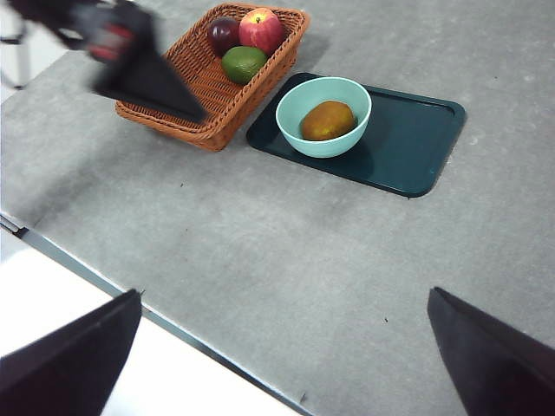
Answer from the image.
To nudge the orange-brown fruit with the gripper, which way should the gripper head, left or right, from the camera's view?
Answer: right
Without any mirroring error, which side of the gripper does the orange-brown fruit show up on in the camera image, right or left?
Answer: right
